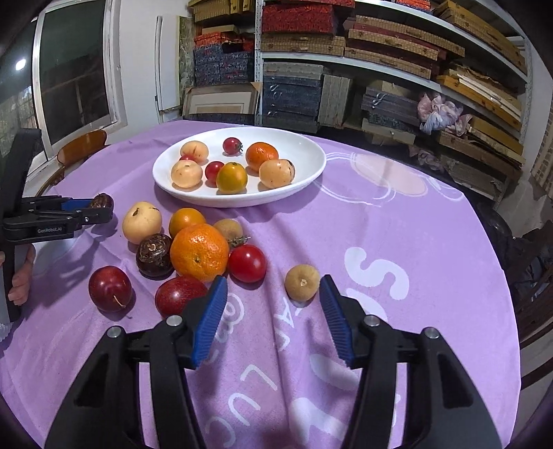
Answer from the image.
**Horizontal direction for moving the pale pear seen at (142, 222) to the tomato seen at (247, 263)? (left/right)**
right

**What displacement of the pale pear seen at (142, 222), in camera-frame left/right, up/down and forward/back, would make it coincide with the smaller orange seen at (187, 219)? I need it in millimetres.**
right 51 mm, up 2 mm and forward 0 mm

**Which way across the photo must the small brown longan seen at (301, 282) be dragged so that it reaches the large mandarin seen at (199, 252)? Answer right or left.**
left

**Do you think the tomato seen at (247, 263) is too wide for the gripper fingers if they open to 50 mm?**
no

